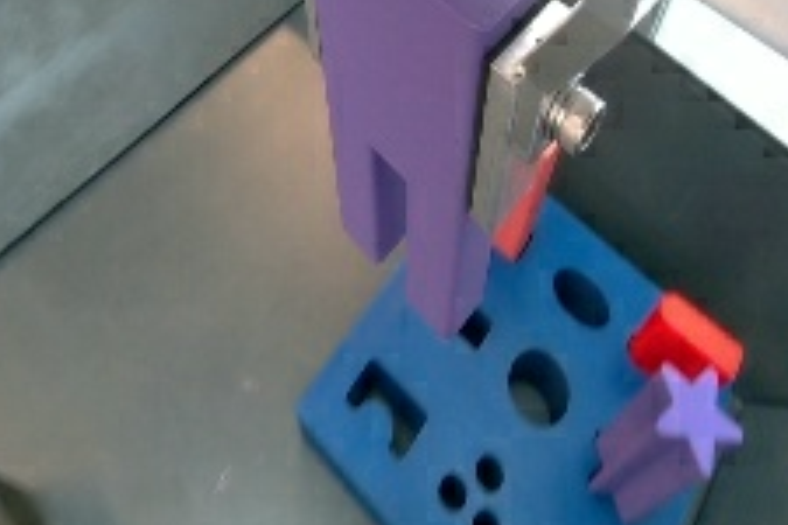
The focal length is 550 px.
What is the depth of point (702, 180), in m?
0.40
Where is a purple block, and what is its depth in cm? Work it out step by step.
Pixel: (670, 435)
Opposite edges: (628, 410), (706, 480)
Span in the image = √((706 − 628)² + (480 − 410)²) = 105 px
True span ≈ 5.5 cm
Depth = focal length × true span / span in the image = 550 × 5.5 / 105 = 28.8 cm
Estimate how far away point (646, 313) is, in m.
0.41
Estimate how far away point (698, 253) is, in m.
0.42
